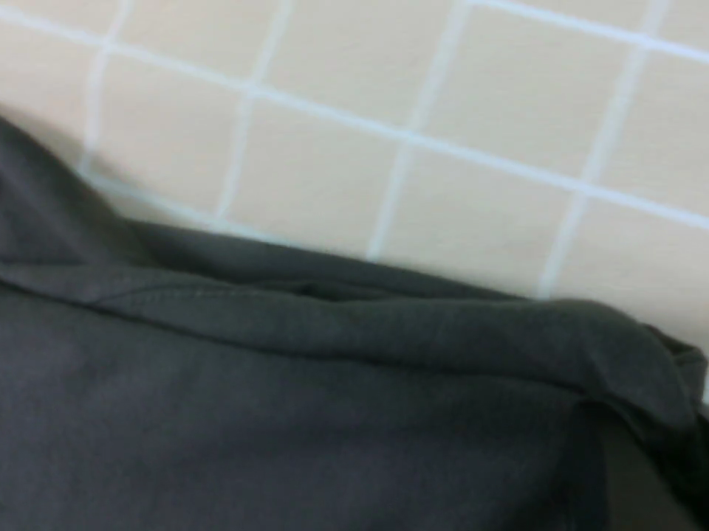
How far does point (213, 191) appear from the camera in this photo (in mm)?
194

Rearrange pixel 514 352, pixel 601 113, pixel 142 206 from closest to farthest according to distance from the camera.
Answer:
pixel 514 352, pixel 601 113, pixel 142 206

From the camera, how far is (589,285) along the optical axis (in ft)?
0.546

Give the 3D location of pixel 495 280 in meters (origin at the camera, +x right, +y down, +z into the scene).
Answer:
(0.037, 0.004, 0.173)

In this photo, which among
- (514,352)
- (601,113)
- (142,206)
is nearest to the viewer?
(514,352)

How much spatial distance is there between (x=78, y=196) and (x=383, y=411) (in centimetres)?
11.2

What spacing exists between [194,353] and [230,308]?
1.4 centimetres

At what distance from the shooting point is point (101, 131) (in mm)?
203

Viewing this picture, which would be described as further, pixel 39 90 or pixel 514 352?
pixel 39 90

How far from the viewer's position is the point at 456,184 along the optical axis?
0.176 m

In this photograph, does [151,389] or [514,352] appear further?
[151,389]

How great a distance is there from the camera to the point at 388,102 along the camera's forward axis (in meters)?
0.182

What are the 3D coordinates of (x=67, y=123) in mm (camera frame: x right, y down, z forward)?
(-84, -42, 205)

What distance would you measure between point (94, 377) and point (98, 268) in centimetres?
2.8

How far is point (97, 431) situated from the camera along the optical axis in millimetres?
177

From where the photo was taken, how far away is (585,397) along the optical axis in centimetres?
13.3

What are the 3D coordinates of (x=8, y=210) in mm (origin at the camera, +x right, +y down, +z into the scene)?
(-98, -15, 198)

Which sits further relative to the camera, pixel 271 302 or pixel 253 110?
pixel 253 110

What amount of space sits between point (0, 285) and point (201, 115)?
72 mm

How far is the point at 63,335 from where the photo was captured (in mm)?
179

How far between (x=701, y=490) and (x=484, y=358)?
2.21 inches

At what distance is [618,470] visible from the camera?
8.7cm

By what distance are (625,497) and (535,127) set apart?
0.111 metres
